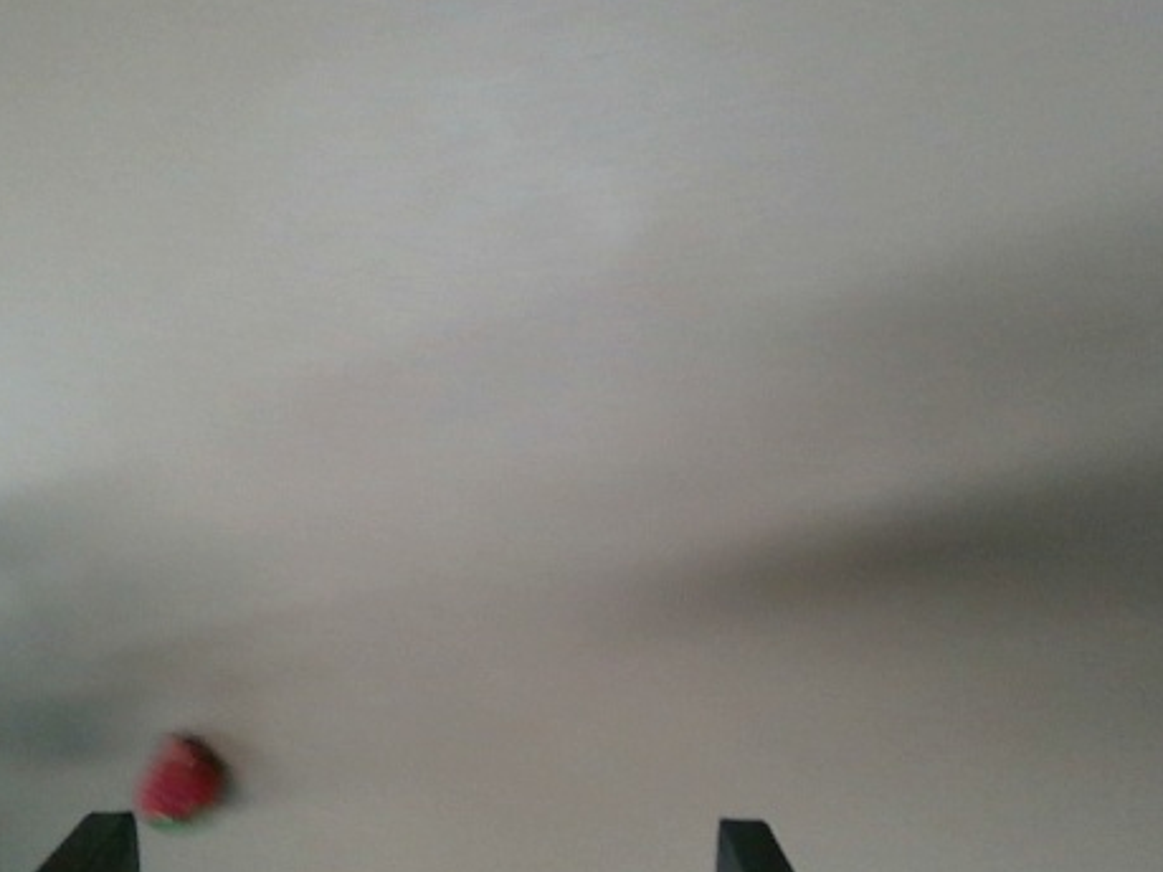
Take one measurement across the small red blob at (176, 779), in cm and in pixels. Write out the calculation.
Physical size ~ 3.4 cm
Edges: (152, 755), (209, 812)
Apparent size = sqrt((209 - 152)**2 + (812 - 755)**2) = 81 px
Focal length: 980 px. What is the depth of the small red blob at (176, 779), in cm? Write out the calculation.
Depth = focal length * physical size / apparent size = 980 * 3.4 / 81 = 41.1 cm
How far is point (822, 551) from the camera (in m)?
0.31
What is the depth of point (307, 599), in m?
0.37
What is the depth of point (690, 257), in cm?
29.5
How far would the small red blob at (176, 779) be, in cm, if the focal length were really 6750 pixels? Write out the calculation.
Depth = focal length * physical size / apparent size = 6750 * 3.4 / 81 = 283.3 cm
